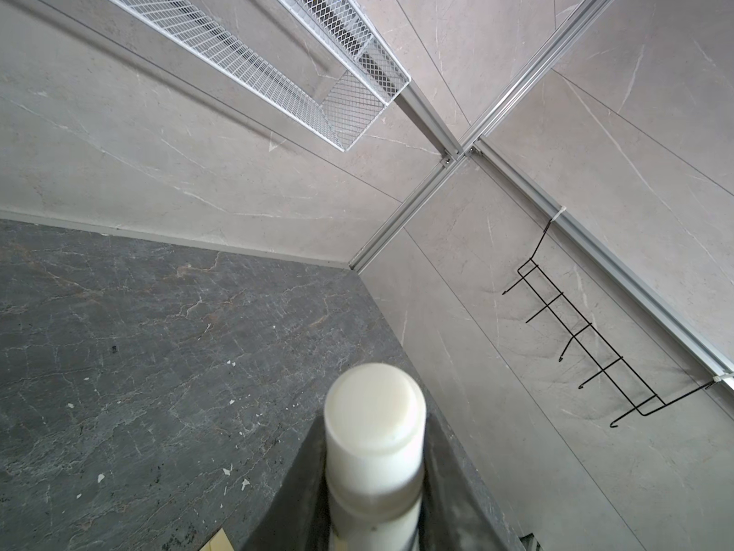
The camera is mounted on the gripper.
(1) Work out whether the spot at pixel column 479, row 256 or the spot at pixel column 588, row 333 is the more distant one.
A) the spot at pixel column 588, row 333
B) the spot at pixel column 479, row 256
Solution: B) the spot at pixel column 479, row 256
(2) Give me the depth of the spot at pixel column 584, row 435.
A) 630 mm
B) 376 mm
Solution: A) 630 mm
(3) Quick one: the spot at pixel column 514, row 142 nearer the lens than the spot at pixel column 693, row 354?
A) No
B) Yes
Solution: A) No
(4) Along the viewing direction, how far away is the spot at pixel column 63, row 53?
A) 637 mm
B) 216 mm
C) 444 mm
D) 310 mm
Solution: D) 310 mm
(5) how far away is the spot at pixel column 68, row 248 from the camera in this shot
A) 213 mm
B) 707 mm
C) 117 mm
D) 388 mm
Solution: D) 388 mm
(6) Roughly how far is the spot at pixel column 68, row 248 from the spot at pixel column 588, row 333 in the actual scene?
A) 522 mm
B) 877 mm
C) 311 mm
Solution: B) 877 mm
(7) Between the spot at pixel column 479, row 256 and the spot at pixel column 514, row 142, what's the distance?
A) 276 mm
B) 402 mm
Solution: A) 276 mm
